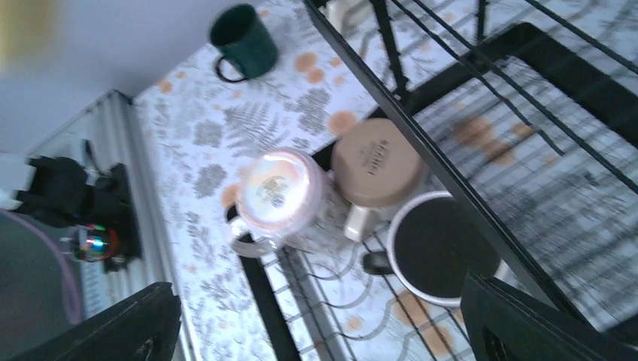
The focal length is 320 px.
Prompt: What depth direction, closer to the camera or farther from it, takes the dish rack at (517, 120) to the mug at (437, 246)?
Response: closer

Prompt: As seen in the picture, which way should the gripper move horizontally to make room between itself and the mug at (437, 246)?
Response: left

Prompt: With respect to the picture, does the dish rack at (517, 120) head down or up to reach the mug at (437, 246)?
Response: down

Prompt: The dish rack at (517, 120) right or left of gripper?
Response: right

